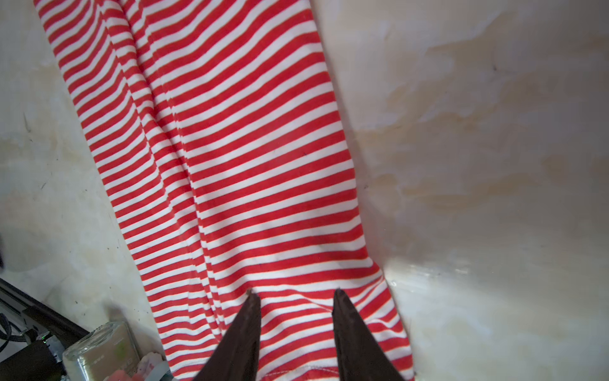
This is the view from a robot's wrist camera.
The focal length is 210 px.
Is the striped cloth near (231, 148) still farther away than 10 cm along the line the tool tip is pointing? Answer: No.
Find how much the striped cloth is above or below the end effector axis, per the wrist camera. (in cm) Answer: Estimate: 4.5 cm up.
Based on this wrist cam shot, is the striped cloth left of where the TCP is now? Answer: Yes.
